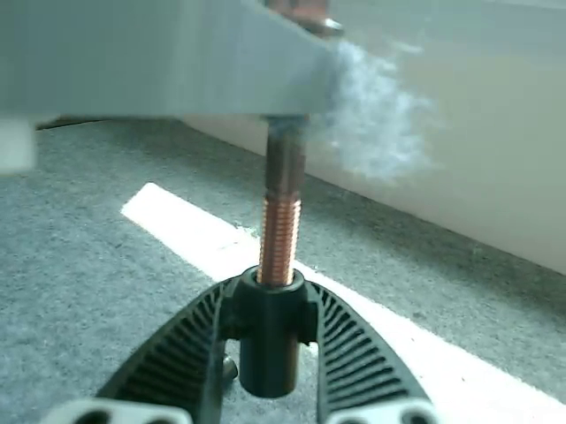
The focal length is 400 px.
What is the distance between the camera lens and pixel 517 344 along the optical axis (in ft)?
1.044

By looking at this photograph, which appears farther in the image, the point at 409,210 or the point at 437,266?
the point at 409,210

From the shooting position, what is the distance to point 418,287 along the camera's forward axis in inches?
14.55

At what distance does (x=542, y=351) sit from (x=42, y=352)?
36.4 centimetres

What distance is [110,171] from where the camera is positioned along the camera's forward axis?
0.506 metres

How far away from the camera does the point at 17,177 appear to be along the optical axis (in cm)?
46.4

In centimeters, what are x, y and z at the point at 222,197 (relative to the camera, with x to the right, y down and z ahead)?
(-8.6, -1.8, 48.1)

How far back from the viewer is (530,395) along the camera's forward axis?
0.275 m

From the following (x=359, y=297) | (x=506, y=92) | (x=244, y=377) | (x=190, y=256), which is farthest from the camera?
(x=506, y=92)

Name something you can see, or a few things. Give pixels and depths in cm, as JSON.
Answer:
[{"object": "sleeve", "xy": [267, 362], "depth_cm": 11.1}]

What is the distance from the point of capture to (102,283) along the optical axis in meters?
0.323

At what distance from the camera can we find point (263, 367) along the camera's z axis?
0.112 m

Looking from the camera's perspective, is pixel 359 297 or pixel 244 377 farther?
pixel 359 297

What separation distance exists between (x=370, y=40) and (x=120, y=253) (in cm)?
35.5

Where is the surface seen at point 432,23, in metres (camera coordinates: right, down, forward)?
(0.144, -0.197, 0.417)

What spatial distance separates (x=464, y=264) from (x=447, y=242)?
42mm

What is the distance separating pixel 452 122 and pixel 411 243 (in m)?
0.140

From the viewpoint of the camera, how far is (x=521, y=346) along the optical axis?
31.6 cm
